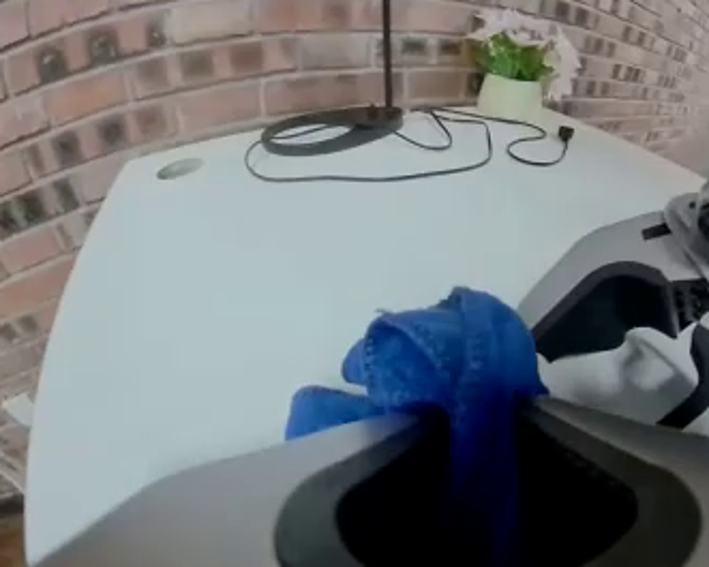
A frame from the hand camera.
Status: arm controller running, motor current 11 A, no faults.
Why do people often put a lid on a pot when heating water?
A lid keeps the heat in, so the water boils sooner.
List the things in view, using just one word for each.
table, cloth, flowers, pot, cable, wall, gripper
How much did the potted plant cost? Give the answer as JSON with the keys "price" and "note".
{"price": null, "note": "The photo can't show what the plant cost."}
What's the distance to pixel <350, 63> from the camera position? Answer in a sentence.
It's roughly 0.450m from the lens.
How far off is pixel <673, 330> from whoever took this picture? Tell me briefly.
About 0.122m from the camera.
Depth of the blue cloth at pixel <440, 347> from the viewer? Answer in a sentence.
The blue cloth at pixel <440, 347> sits about 0.102m away.
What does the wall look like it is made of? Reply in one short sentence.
The wall looks like it is made of bricks.
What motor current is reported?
11 A
